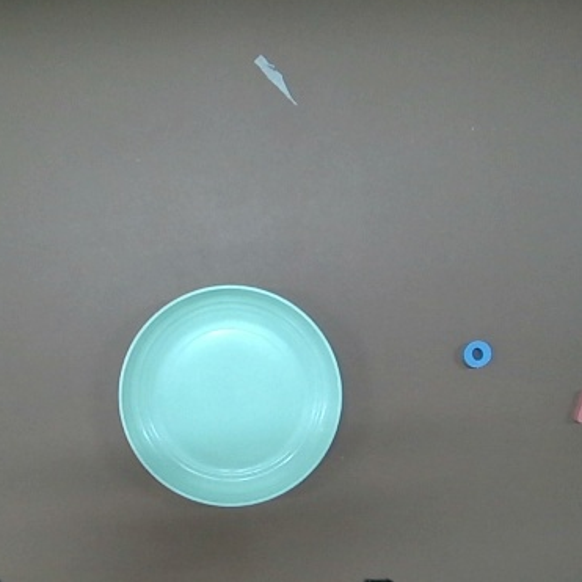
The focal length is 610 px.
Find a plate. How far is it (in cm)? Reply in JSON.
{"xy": [229, 375], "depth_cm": 55.8}
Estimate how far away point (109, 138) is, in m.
0.545
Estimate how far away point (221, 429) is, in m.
0.561
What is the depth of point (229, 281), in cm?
55.6
